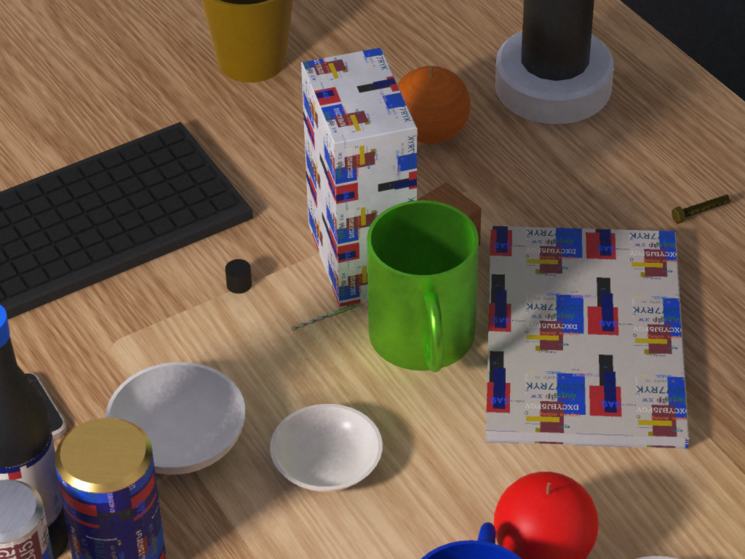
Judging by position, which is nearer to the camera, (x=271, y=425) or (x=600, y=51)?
(x=271, y=425)

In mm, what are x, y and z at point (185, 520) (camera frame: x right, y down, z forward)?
(-136, 176, 1557)

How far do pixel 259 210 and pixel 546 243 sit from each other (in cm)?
24.4

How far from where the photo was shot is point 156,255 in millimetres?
1744

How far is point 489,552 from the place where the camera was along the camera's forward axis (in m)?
1.44

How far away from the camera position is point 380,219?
1.63m

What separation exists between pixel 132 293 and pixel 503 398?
32.0 cm

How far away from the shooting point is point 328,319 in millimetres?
1697

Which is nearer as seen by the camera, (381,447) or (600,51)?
(381,447)

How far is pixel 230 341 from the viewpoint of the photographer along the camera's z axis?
1682mm

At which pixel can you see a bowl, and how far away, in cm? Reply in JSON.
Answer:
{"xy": [182, 413], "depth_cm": 162.4}

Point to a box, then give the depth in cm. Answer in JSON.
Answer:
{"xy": [354, 159], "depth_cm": 159.9}

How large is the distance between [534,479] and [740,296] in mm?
308

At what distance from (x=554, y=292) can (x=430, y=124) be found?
20.1 centimetres

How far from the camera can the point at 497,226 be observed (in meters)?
1.75

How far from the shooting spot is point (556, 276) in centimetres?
170.9

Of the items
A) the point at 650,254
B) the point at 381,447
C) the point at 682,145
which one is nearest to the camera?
the point at 381,447

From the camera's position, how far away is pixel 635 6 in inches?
122.88

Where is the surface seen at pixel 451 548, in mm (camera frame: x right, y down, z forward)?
(53, 181, 1438)
